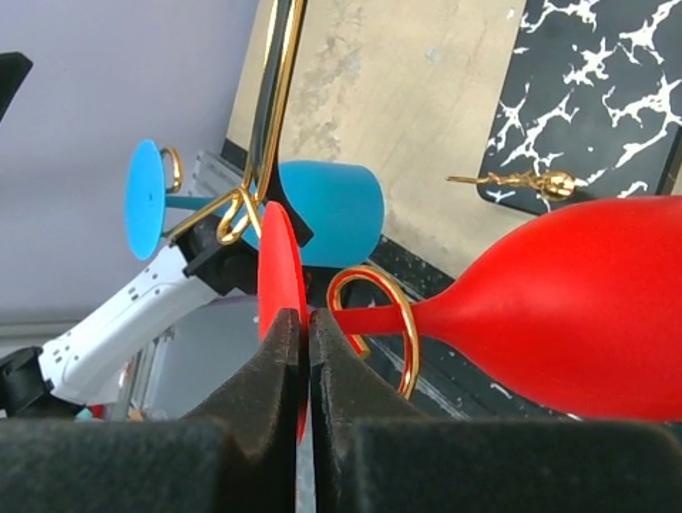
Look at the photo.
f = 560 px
(1) Compute the depth of the surface at (74, 308) in camera coordinates. Measure in centimeters. Format: JSON
Solution: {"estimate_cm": 85.1}
(2) Compute the depth of the surface at (100, 150) in camera coordinates. Measure in centimeters. Format: JSON
Solution: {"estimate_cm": 76.1}
(3) Compute the depth of the surface at (493, 143) in camera coordinates. Measure in centimeters. Format: JSON
Solution: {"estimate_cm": 46.3}
(4) Compute the depth of the surface at (214, 131) in camera coordinates. Measure in centimeters. Format: JSON
Solution: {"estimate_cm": 85.2}
